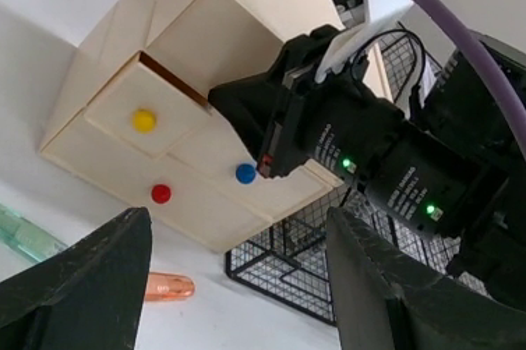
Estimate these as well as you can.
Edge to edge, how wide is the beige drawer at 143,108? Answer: 7.9 centimeters.
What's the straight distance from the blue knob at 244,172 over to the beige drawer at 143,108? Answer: 11.1 centimeters.
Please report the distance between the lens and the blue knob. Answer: 50.2 centimeters.
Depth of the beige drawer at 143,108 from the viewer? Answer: 45.5 centimeters.
